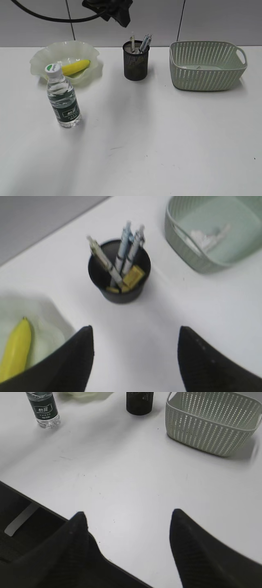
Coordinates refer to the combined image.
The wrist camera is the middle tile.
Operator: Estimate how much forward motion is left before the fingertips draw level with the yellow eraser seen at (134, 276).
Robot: 181 millimetres in the pointing direction.
